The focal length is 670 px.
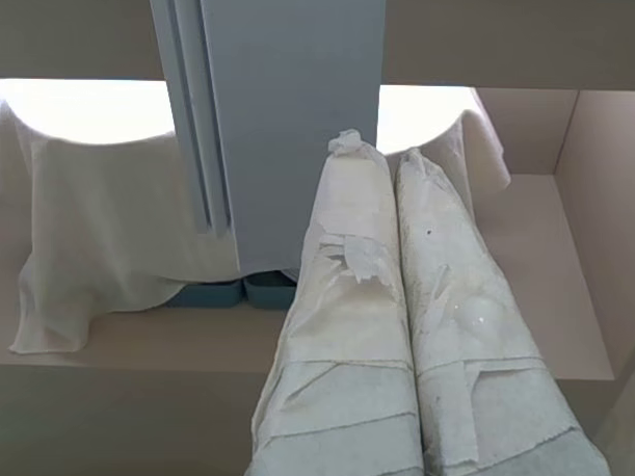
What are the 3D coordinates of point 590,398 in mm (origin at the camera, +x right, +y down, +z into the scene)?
(320, 188, 788)

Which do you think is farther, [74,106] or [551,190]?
[551,190]

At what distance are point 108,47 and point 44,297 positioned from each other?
405 millimetres

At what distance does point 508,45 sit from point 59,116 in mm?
453

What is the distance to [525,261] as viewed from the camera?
2.862 feet

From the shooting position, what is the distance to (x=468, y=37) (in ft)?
1.454

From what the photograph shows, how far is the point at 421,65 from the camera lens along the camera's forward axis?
460 millimetres

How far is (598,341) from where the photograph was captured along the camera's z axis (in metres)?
0.789

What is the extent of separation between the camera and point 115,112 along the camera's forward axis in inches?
27.03

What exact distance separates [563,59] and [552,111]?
19.13 inches

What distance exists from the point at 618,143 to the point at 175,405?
0.603 meters

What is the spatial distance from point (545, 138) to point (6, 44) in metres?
0.726

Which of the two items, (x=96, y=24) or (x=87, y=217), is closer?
(x=96, y=24)

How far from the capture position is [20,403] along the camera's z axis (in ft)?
2.751

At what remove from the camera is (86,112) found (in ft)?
2.251

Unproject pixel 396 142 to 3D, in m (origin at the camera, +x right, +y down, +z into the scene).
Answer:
(0.078, -0.094, 0.659)

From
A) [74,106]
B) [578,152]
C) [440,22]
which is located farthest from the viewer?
[578,152]

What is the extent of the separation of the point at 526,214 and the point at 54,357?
63.1cm

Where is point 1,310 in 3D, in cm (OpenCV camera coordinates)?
(-37.8, 8.6, 82.1)

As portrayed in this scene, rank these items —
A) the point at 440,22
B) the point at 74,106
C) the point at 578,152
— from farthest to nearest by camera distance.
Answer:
the point at 578,152
the point at 74,106
the point at 440,22

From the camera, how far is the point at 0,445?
925mm

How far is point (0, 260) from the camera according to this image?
87.1 centimetres

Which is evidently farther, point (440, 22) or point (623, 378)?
point (623, 378)
